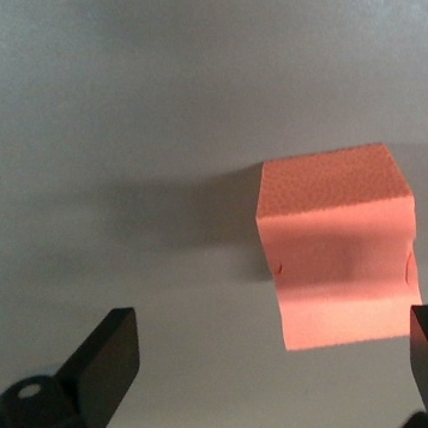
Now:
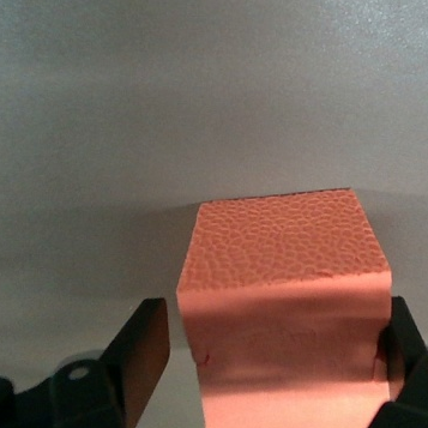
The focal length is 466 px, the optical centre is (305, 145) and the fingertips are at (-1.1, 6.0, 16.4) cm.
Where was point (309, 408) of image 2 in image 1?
[359, 306]
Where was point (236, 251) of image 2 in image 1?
[296, 191]
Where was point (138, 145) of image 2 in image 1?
[202, 124]
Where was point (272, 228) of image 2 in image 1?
[322, 175]
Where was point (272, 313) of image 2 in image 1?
[326, 231]
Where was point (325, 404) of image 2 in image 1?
[371, 303]
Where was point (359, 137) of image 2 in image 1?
[372, 100]
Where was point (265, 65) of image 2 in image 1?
[290, 50]
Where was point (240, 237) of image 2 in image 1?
[298, 183]
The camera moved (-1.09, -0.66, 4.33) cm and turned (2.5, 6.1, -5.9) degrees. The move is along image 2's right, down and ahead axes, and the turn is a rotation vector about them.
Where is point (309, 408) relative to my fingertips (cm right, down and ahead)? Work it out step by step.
Same point in image 1: (359, 306)
Lens distortion: small
Without the rotation = (359, 306) rotated by (-2.5, -6.1, 5.9) degrees = (292, 330)
Disparity in y = 330 − 408 = -78 px
Pixels from centre = 330 − 145 = 185 px
Depth = (focal length × move down − pixels from centre × move ahead) / disparity = (466 × (-0.66) − 185 × 4.33) / (-78) = (-307.56 − 801.05) / (-78) = -1108.61 / (-78) = 14.2 cm
Right of the camera = (x − centre x) × depth / focal length = (309 − 305) × 14.2 / 466 = 0.1 cm
Down from the camera = (y − centre y) × depth / focal length = (408 − 145) × 14.2 / 466 = 8.0 cm
From the fingertips = (right, down, depth) − fingertips = (0.1, 8.0, 14.2) − (-1.1, 6.0, 16.4) = (1.2, 2.0, -2.2) cm
If I closed now, would that point be between the fingertips? no
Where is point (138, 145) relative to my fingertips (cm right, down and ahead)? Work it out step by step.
Same point in image 1: (202, 124)
Lens distortion: small
Without the rotation = (202, 124) rotated by (-2.5, -6.1, 5.9) degrees = (151, 131)
Disparity in y = 131 − 145 = -14 px
Pixels from centre = 131 − 145 = -14 px
Depth = (focal length × move down − pixels from centre × move ahead) / disparity = (466 × (-0.66) − (-14) × 4.33) / (-14) = (-307.56 − (-60.62)) / (-14) = -246.94 / (-14) = 17.6 cm
Right of the camera = (x − centre x) × depth / focal length = (138 − 305) × 17.6 / 466 = -6.3 cm
Down from the camera = (y − centre y) × depth / focal length = (145 − 145) × 17.6 / 466 = 0.0 cm
From the fingertips = (right, down, depth) − fingertips = (-6.3, 0.0, 17.6) − (-1.1, 6.0, 16.4) = (-5.2, -6.0, 1.2) cm
If I closed now, would that point be between the fingertips? no
